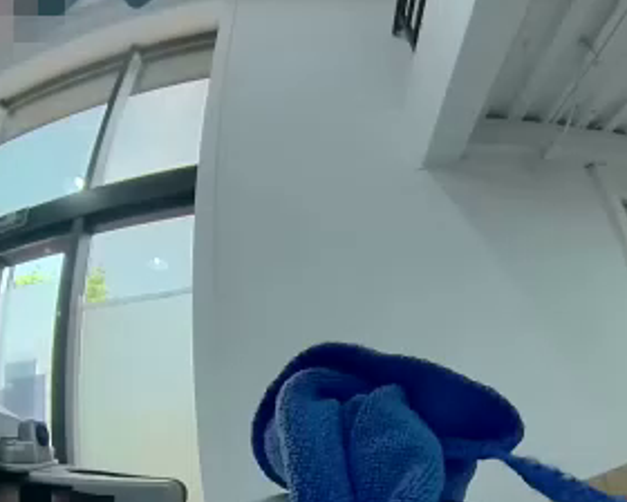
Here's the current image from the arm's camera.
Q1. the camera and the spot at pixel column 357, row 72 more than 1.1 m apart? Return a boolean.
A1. true

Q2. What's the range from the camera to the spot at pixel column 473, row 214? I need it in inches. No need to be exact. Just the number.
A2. 62

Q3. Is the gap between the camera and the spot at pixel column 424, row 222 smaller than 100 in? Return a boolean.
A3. true

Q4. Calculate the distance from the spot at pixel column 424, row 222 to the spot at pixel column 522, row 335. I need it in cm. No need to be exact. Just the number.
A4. 69

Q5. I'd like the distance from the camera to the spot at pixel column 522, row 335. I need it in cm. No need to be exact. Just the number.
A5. 129

